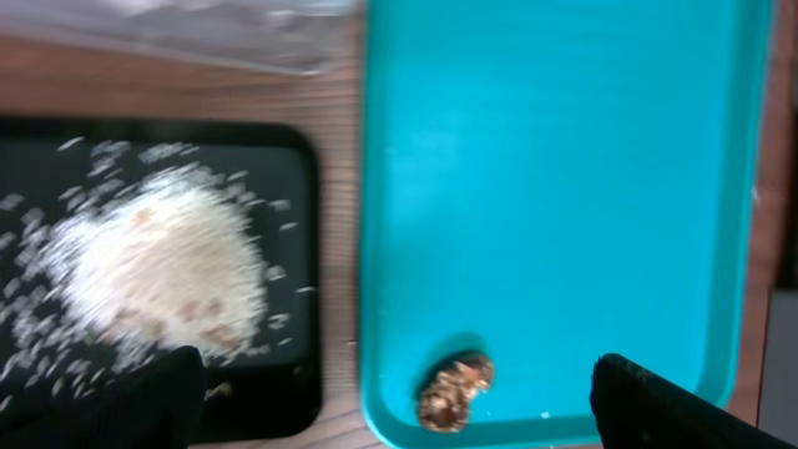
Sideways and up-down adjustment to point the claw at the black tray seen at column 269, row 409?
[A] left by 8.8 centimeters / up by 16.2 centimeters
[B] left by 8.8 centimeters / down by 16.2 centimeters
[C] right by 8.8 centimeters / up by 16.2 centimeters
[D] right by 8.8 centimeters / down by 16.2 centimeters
[B] left by 8.8 centimeters / down by 16.2 centimeters
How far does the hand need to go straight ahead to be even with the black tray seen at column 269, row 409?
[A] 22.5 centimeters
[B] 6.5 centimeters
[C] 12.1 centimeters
[C] 12.1 centimeters
